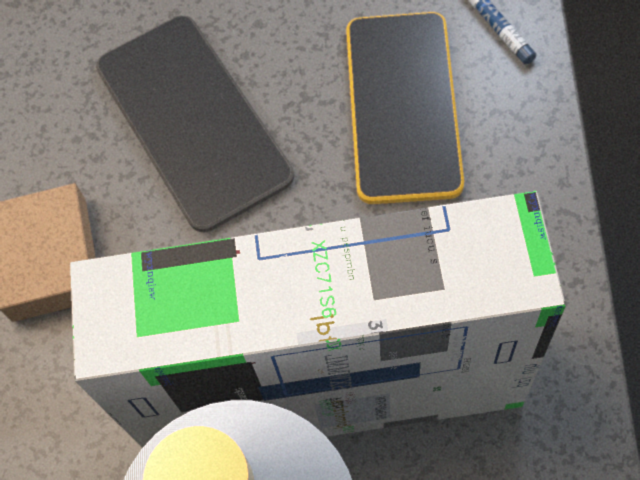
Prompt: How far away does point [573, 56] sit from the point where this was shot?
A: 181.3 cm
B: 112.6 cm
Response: A

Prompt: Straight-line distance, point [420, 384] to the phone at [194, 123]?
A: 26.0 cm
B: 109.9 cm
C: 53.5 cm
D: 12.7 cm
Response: A

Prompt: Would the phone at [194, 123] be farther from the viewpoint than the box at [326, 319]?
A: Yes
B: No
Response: A

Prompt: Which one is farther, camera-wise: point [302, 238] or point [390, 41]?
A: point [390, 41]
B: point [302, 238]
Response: A

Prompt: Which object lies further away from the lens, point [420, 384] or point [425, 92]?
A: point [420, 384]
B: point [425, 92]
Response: B

